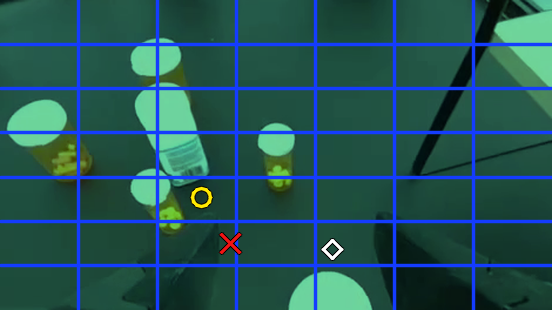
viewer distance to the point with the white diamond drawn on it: 30 centimetres.
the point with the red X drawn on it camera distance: 30 centimetres.
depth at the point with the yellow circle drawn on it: 33 centimetres.
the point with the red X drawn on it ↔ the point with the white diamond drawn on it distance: 8 centimetres.
